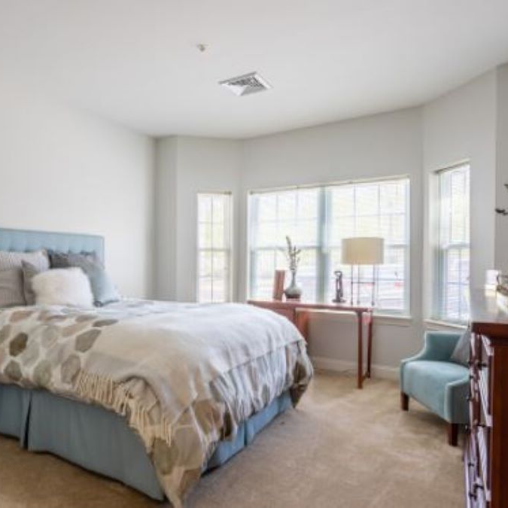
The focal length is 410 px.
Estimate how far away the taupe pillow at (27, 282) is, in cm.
317.8
